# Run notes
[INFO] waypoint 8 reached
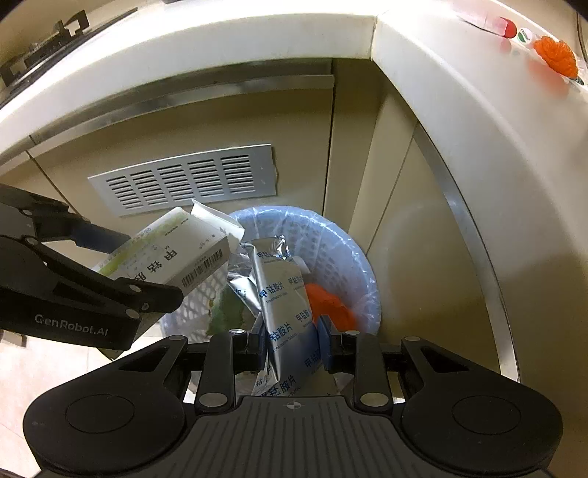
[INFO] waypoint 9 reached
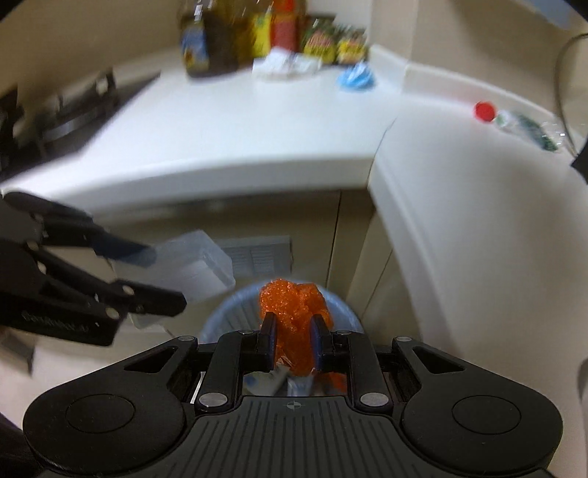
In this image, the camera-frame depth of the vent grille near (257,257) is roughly 38.5cm.
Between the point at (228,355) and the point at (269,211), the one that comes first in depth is the point at (228,355).
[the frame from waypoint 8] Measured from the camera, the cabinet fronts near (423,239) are 17.6cm away.
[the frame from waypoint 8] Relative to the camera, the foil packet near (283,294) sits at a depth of 13.7cm.
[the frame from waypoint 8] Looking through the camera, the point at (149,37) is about 12.9cm away.
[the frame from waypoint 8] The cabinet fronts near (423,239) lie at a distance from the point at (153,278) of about 18.4cm.
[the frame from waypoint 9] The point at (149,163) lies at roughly 25.7cm from the camera.
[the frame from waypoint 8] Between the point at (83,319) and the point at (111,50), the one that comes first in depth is the point at (83,319).
